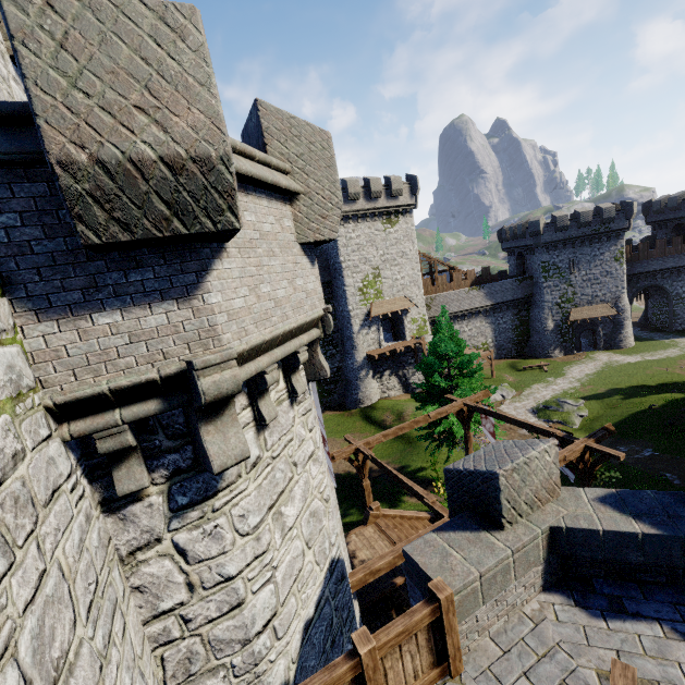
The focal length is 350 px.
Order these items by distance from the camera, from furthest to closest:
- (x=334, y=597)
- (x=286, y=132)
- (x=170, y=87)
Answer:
(x=334, y=597), (x=286, y=132), (x=170, y=87)

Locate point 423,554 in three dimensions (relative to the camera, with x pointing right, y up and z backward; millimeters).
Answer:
(1156, -3037, -5002)

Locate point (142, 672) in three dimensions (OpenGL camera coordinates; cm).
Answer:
(-221, -364, -387)

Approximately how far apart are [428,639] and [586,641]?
6.97 ft

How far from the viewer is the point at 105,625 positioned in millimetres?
3267

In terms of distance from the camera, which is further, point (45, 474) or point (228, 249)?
point (228, 249)

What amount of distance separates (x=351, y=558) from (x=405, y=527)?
260 centimetres

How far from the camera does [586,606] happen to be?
4.95m

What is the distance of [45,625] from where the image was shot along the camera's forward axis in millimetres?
2366

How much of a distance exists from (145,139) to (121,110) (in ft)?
0.81

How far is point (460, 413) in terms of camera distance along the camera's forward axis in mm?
17882

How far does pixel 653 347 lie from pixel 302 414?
51.2 meters

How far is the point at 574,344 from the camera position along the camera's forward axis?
43.8 metres

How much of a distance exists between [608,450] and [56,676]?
14.3 metres

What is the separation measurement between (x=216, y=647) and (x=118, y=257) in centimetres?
513

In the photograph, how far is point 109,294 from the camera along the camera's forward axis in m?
3.41

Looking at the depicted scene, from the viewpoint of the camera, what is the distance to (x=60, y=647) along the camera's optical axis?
247cm

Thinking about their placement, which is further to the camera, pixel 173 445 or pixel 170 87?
pixel 173 445

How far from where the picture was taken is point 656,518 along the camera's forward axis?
16.1ft

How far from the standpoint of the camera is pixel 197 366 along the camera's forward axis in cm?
355

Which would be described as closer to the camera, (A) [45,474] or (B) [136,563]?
(A) [45,474]

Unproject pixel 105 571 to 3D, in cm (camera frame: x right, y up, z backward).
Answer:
(-244, -235, -360)

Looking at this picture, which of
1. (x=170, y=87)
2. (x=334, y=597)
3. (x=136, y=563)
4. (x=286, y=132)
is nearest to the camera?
(x=170, y=87)
